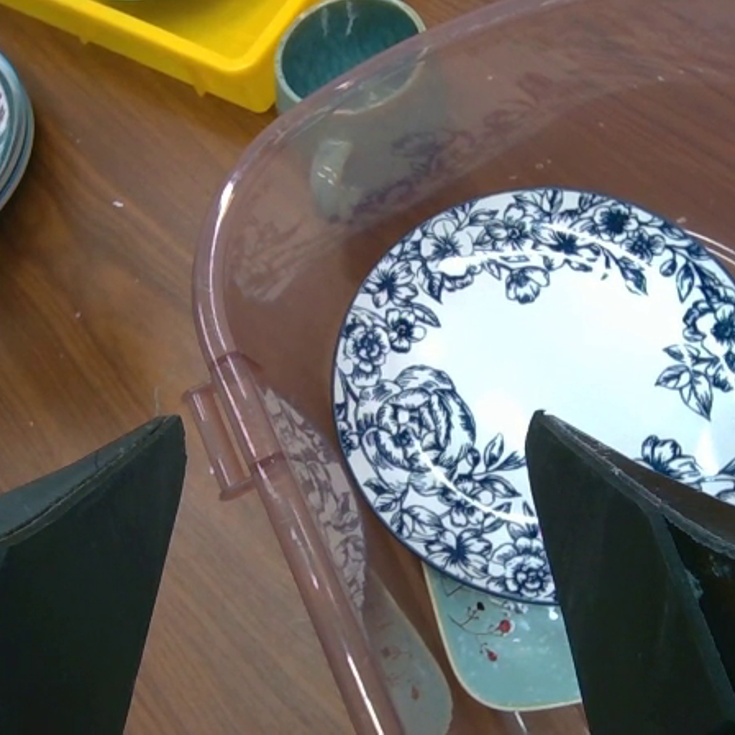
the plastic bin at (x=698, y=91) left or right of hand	Right
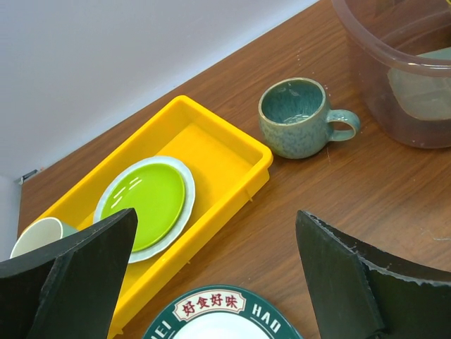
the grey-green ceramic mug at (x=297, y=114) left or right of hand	Right
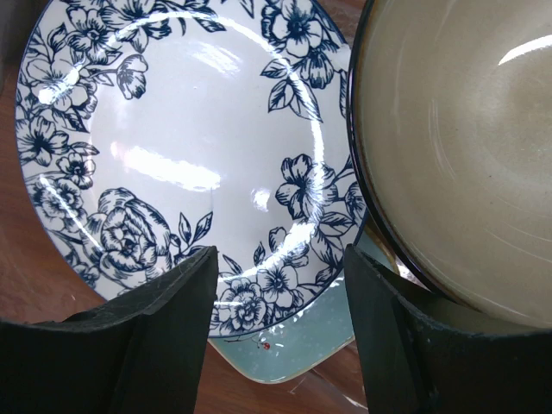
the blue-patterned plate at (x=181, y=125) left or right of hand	Left
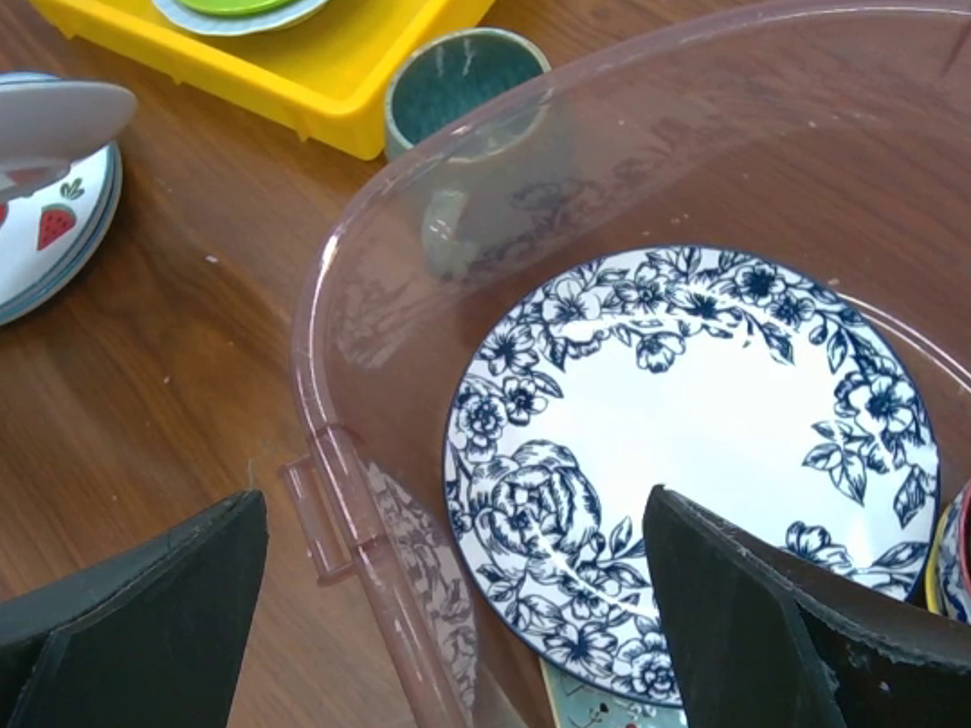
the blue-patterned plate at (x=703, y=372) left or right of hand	Right
